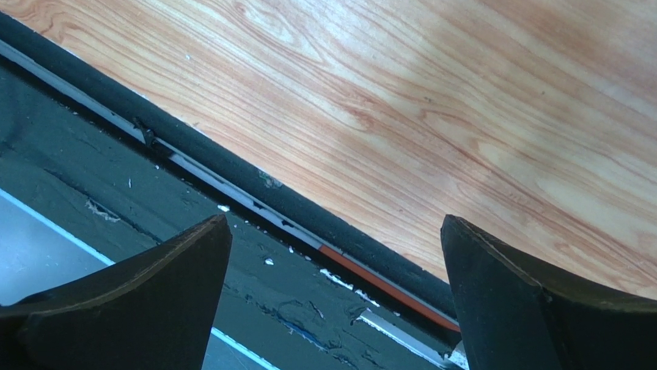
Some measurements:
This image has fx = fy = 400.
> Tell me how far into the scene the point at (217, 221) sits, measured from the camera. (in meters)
0.137 meters
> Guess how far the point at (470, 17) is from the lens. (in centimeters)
14.0 centimeters
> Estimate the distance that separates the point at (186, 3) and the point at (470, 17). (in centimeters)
12.6 centimeters
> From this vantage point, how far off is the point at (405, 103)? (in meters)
0.166 meters
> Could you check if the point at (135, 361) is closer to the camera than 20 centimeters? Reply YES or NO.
YES
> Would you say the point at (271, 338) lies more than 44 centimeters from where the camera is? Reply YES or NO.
NO
